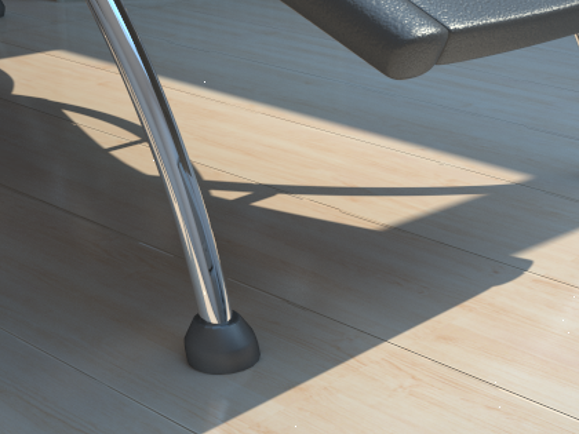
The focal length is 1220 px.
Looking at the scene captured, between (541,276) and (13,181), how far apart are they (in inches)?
31.2

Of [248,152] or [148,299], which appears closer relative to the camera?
[148,299]

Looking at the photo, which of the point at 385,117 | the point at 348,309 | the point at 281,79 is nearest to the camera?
the point at 348,309

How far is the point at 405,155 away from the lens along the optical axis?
74.2 inches

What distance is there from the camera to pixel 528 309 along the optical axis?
4.44 feet

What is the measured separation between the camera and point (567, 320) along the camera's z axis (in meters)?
1.33

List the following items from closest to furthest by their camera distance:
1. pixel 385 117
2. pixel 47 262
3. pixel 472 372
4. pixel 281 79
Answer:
pixel 472 372 → pixel 47 262 → pixel 385 117 → pixel 281 79

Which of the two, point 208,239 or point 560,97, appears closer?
point 208,239

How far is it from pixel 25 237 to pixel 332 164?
478 mm

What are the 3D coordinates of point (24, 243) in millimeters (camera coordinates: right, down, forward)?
(-328, 30, 1582)

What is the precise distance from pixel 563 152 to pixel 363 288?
0.60m

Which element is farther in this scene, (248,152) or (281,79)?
(281,79)

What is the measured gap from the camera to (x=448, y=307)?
1.36 m

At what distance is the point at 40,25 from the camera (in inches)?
112

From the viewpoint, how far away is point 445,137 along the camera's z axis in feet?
6.46

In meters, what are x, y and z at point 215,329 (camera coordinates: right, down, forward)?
(-0.07, 0.11, 1.24)

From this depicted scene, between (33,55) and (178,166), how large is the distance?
1.40 m

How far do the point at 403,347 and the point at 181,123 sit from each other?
2.94 ft

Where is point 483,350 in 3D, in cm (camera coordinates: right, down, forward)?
(20, 14, 127)

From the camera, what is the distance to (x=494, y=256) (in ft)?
4.91

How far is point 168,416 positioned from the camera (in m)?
1.17

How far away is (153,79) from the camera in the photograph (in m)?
1.25

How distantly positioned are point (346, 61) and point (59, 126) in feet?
2.15
